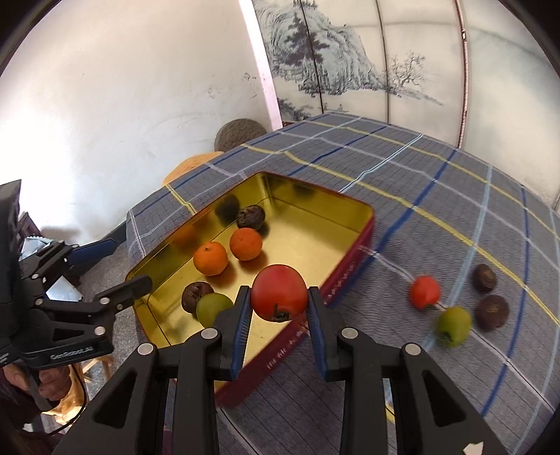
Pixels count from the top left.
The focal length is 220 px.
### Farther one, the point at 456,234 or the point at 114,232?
the point at 114,232

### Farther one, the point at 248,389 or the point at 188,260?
the point at 188,260

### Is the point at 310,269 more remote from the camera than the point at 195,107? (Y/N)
N

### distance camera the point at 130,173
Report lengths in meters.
1.270 m

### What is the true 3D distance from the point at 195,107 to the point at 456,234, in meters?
1.689 m

